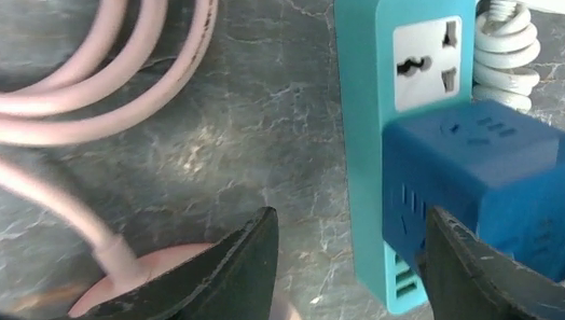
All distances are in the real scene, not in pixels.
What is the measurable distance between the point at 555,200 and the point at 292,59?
0.112 metres

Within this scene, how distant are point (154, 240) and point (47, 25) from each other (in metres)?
0.088

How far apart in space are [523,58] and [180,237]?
0.173 metres

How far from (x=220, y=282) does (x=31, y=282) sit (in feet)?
0.413

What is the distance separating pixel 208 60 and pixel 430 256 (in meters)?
0.107

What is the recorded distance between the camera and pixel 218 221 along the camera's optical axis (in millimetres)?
205

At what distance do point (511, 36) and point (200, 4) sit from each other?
0.136 meters

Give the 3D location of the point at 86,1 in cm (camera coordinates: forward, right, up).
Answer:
(15.7, -6.1, 5.0)

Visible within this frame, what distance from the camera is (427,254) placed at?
0.129 metres

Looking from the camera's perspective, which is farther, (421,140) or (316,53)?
(316,53)

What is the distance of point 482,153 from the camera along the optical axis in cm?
15.0

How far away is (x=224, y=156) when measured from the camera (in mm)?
195

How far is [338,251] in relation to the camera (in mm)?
239

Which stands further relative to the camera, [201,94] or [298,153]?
[298,153]

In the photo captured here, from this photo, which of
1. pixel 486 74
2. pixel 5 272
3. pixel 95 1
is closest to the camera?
pixel 95 1

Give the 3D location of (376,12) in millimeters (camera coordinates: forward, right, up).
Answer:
(162, 34, 52)

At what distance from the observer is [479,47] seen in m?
0.204

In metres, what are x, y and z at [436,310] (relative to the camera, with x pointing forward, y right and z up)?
(0.117, 0.040, -0.040)

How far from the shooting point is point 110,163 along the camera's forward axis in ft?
0.589

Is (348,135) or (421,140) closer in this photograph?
(421,140)

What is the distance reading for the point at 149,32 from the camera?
153 mm

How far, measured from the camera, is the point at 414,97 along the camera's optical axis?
0.597 feet

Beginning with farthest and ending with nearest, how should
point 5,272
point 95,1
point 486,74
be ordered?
point 486,74
point 5,272
point 95,1
